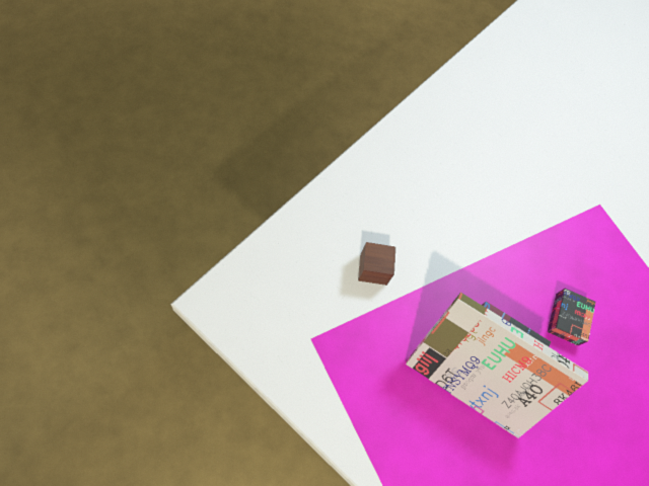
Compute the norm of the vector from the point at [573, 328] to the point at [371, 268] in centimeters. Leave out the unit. 25.7
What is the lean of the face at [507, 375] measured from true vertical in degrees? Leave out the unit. 28
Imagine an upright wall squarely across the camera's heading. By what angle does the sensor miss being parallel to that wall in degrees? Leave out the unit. 64
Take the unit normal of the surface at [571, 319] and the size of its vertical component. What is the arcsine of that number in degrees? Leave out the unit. 90
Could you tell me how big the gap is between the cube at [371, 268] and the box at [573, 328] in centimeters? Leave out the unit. 20.7
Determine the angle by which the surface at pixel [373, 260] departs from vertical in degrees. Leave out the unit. 90
